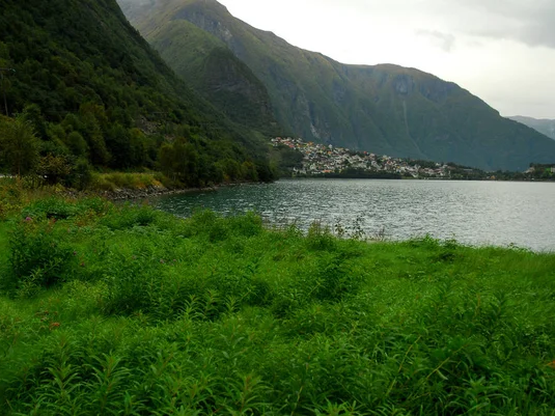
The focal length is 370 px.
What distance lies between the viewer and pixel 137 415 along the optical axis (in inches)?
134

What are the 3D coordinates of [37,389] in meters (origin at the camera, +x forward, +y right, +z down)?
(4.13, -2.65, 2.01)

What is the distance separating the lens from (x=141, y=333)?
519 cm

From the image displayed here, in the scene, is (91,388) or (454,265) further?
(454,265)

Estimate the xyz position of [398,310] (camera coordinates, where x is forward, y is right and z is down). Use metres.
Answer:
(5.99, 1.99, 1.68)

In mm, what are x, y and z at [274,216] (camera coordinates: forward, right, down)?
(41798, -333, 951)

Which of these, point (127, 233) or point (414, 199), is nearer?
point (127, 233)

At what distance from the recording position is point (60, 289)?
841cm

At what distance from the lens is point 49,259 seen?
364 inches

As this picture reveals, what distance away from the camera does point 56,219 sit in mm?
16702

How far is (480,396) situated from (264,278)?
18.4 feet

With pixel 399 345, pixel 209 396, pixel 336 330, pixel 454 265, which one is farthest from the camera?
pixel 454 265

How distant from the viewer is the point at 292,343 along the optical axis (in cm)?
491

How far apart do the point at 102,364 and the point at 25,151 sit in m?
34.4

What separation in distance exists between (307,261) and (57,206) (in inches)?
526

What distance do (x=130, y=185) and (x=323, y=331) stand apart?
219ft

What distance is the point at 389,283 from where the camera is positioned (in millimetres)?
9400

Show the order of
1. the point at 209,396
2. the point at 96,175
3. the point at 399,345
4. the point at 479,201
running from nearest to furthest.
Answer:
the point at 209,396
the point at 399,345
the point at 96,175
the point at 479,201

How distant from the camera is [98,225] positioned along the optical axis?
16.4 meters

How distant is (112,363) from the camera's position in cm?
375

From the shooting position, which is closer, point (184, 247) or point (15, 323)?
point (15, 323)

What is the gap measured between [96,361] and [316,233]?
12.1m

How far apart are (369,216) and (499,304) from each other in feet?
139
